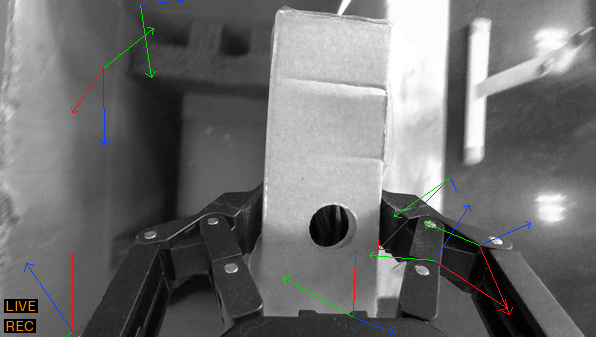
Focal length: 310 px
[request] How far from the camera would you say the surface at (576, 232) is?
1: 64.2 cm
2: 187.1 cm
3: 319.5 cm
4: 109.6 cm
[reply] 4
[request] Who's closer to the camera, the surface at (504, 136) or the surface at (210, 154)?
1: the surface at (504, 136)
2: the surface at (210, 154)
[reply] 2
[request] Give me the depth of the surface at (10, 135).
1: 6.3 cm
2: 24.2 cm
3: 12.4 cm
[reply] 2
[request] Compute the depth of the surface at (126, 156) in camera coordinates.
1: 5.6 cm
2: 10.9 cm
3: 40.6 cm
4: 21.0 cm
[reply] 3
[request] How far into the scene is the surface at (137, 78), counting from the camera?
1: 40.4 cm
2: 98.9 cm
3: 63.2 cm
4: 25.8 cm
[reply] 1
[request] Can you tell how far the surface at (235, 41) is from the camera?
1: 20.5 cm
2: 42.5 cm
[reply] 2
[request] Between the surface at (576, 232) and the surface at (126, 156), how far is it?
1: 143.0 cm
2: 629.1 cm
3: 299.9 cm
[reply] 1
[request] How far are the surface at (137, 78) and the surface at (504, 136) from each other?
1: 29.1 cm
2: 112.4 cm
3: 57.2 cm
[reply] 2
